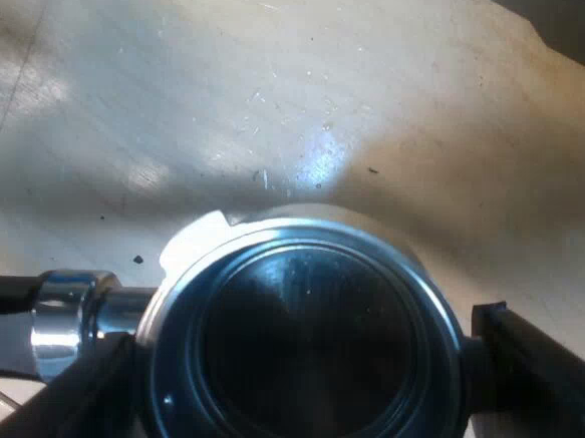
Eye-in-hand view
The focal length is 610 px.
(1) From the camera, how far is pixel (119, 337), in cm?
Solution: 10.3 cm
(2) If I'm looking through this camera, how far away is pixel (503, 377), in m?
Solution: 0.101 m
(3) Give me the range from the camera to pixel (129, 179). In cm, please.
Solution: 25.2 cm
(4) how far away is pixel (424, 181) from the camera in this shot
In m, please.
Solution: 0.228 m
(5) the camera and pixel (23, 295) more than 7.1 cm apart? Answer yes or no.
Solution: yes
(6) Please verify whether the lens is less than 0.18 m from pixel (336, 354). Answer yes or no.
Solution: yes
